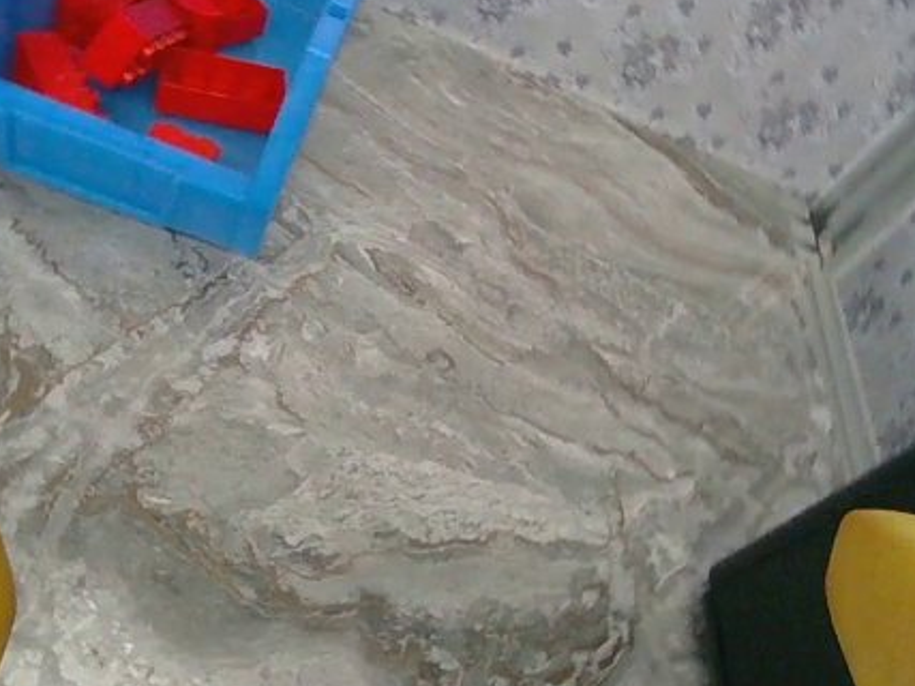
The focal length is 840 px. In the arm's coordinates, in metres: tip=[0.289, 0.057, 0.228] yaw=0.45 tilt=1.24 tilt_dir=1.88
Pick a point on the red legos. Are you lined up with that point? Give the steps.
Red legos: at (155, 39)
Where the gripper would land, going straight down: below the image
Gap right in the image ≈ -0.069 m
Gap up in the image ≈ 0.305 m
Image right, in the arm's axes = (cos(yaw), sin(yaw)) = (cos(0.45), sin(0.45)) = (0.900, 0.435)
Image up, in the arm's axes = (-sin(yaw), cos(yaw)) = (-0.435, 0.900)
Move = gap right · image right + gap up · image up = -0.069 · (0.900, 0.435) + 0.305 · (-0.435, 0.900) = (-0.195, 0.244) m
New position = tip + move = (0.289, 0.057) + (-0.195, 0.244) = (0.094, 0.301) m
Distance to move = √((-0.195)² + 0.244²) = 0.312 m
Lined up (within 0.02 m)? 0.312 ≥ 0.02, so no
